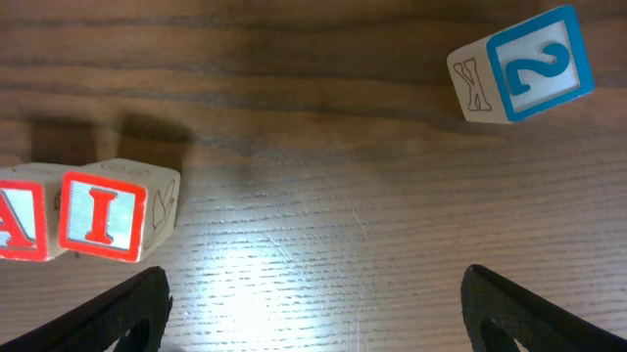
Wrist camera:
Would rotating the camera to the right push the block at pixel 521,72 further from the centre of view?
no

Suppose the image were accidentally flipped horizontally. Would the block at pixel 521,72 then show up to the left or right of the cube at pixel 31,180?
left

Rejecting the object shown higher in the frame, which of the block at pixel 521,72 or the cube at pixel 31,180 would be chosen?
the cube

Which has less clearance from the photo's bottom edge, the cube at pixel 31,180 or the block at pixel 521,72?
the cube

